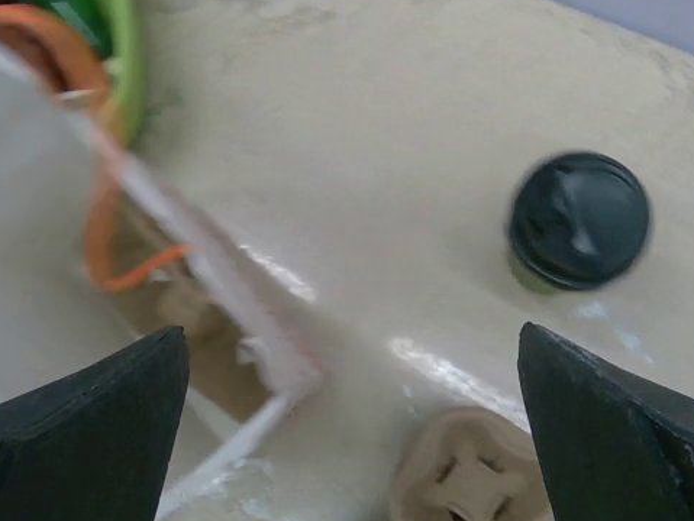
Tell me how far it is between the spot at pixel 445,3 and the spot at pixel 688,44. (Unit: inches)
Approximately 8.5 in.
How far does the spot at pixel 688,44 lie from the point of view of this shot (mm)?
Depth: 487 mm.
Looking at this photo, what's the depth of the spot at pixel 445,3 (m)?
That's 0.537 m.
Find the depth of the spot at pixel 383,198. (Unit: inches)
About 19.6 in from the camera.
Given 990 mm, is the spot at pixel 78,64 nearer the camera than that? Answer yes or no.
Yes
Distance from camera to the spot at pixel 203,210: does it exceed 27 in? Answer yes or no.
No
